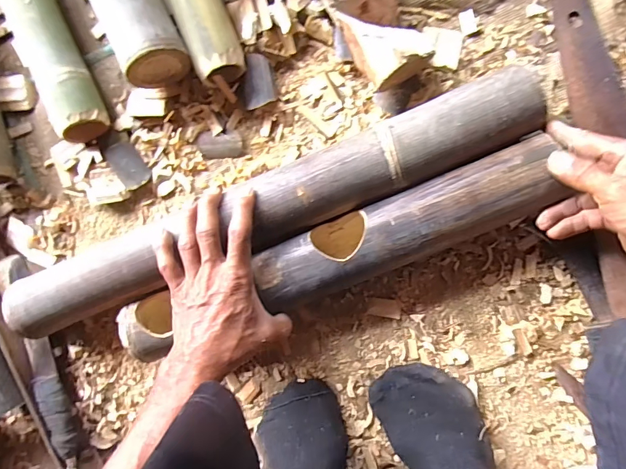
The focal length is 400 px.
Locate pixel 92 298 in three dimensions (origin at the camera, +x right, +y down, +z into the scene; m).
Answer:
(-0.244, 0.071, 0.436)

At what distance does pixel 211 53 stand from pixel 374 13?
0.182 meters

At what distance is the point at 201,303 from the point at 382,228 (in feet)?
0.631

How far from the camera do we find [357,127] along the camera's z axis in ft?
1.555

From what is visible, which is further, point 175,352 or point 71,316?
point 71,316

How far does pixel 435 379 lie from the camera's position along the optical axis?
1.523 feet

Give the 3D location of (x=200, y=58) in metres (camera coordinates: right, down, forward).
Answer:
(-0.121, -0.189, 0.425)

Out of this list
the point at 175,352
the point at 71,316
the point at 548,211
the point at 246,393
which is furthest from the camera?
the point at 246,393

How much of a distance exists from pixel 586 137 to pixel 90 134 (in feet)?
1.702

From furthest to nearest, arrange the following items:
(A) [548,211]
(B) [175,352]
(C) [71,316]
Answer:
(C) [71,316] > (A) [548,211] > (B) [175,352]

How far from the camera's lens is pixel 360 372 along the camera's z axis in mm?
482

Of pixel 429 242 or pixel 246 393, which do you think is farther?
pixel 246 393

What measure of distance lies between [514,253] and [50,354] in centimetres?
56.6

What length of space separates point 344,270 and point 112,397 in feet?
1.143

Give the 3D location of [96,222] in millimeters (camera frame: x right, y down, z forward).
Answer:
(-273, -15, 496)

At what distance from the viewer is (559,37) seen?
17.79 inches

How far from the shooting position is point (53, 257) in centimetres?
49.2

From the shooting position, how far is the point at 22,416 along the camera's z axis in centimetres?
52.1

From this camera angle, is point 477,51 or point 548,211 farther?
point 477,51

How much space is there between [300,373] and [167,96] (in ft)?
1.221

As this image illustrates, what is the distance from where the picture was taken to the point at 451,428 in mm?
454

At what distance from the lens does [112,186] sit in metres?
0.479

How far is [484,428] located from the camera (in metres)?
0.464
